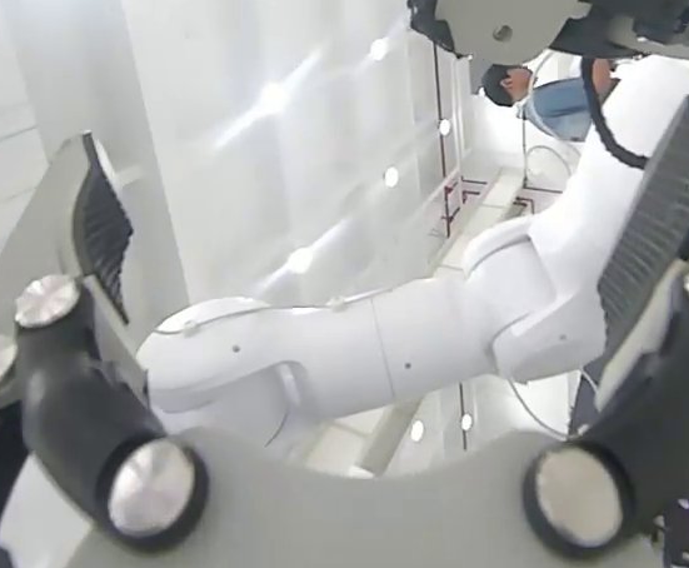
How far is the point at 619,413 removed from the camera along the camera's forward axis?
0.240 ft

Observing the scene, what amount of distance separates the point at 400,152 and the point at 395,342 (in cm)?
696.2

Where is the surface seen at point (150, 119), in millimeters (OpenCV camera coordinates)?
(-1741, -1473, 4863)

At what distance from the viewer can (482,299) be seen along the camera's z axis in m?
0.496

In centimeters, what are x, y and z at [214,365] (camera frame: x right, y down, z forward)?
(-10.3, 5.5, 49.6)

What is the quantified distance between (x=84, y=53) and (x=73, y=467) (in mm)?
5276

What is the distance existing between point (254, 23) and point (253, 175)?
1580 millimetres

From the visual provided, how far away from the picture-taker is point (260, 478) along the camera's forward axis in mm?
72

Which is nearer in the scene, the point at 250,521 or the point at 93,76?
the point at 250,521

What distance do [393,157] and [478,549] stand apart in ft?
23.956

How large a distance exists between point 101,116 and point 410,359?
5040mm

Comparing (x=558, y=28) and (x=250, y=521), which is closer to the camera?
(x=250, y=521)

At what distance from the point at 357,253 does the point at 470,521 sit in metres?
7.145

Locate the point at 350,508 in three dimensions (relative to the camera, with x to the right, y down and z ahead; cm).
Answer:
(0.1, 2.2, 7.0)

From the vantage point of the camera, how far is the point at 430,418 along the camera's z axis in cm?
584.6

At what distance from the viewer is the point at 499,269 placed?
0.488 m

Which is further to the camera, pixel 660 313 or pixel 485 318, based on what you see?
pixel 485 318

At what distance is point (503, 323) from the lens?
1.614ft

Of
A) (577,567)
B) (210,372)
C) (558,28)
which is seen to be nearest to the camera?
(577,567)

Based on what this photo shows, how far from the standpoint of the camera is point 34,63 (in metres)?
4.239

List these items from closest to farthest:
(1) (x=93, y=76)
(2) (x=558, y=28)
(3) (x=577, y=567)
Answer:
(3) (x=577, y=567) → (2) (x=558, y=28) → (1) (x=93, y=76)

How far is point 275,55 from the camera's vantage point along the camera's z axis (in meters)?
5.519

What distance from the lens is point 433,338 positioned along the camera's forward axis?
20.04 inches
